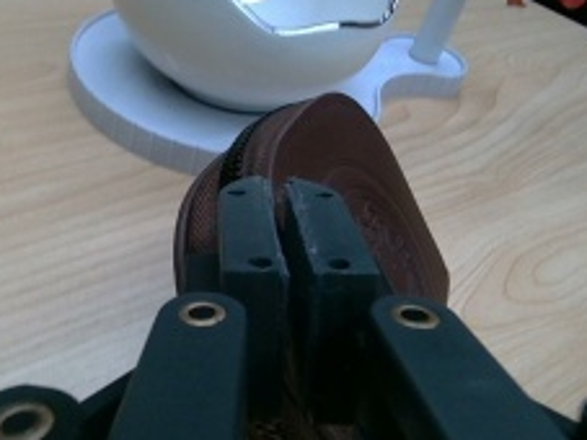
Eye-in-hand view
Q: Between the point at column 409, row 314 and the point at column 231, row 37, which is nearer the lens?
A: The point at column 409, row 314.
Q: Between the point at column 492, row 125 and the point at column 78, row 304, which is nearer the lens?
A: The point at column 78, row 304.
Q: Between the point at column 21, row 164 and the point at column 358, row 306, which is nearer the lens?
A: The point at column 358, row 306.
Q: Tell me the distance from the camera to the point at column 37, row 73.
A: ~10.6 inches.
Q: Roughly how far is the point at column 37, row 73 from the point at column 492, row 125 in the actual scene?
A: ~10.5 inches.
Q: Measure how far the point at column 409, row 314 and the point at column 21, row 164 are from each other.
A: ~7.7 inches.
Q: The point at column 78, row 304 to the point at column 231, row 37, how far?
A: ~4.5 inches.
